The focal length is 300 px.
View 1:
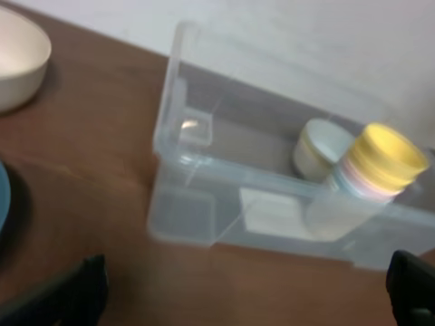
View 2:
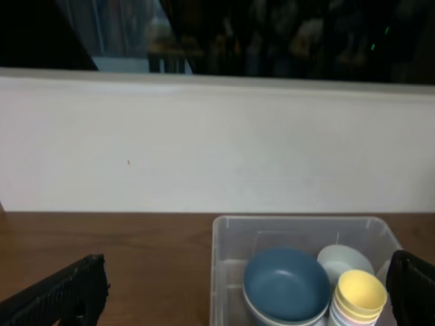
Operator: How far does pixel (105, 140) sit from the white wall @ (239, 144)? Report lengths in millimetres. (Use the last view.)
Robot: Around 322 millimeters.
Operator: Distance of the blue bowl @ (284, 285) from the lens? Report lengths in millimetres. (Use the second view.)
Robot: Around 604 millimeters.
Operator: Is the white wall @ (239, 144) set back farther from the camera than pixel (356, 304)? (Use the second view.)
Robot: Yep.
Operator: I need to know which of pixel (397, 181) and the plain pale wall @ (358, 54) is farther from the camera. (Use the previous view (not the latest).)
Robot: The plain pale wall @ (358, 54).
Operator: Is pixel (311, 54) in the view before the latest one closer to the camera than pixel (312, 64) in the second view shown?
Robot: Yep.
